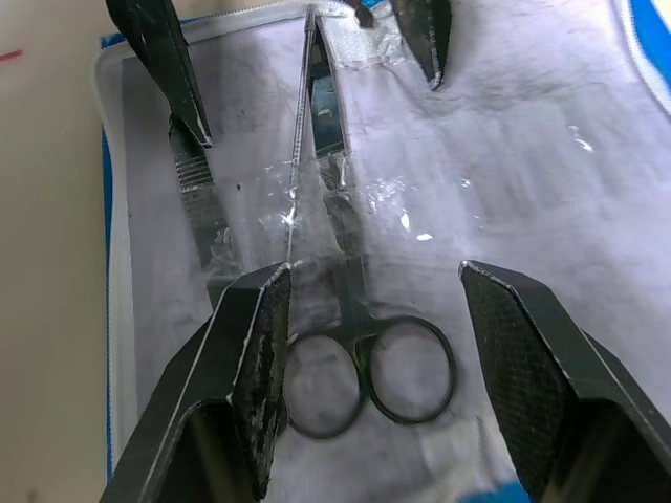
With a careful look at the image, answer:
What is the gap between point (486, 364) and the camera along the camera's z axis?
0.268 feet

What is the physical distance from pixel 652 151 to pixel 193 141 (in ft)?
0.46

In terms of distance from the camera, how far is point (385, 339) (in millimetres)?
108

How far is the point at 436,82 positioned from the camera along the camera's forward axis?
12.8 cm

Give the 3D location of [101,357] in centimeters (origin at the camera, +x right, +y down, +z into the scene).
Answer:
(-6.4, 3.0, 11.2)

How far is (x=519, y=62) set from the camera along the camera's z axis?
131 millimetres

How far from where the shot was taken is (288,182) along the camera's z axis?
4.82 inches

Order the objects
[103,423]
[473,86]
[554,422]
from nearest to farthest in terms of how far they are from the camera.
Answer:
1. [554,422]
2. [103,423]
3. [473,86]

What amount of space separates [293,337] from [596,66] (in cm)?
12.7

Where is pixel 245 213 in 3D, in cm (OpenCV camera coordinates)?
(-2.5, -1.0, 12.0)

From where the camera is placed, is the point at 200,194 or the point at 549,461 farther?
the point at 200,194

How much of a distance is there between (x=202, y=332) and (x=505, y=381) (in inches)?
2.12

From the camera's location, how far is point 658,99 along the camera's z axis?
0.13 m

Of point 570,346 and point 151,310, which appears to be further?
point 151,310

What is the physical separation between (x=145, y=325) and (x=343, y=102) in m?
0.09

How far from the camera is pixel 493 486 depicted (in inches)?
3.79

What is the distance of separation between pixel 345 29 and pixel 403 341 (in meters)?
0.10

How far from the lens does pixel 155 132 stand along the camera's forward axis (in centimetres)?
13.1

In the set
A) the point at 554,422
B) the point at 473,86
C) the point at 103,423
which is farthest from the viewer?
the point at 473,86

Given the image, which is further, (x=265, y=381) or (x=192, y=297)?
(x=192, y=297)

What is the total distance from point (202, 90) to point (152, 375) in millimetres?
90

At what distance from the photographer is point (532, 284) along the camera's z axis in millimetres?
77

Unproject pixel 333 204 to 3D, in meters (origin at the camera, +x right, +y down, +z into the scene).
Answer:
(0.000, -0.012, 0.120)
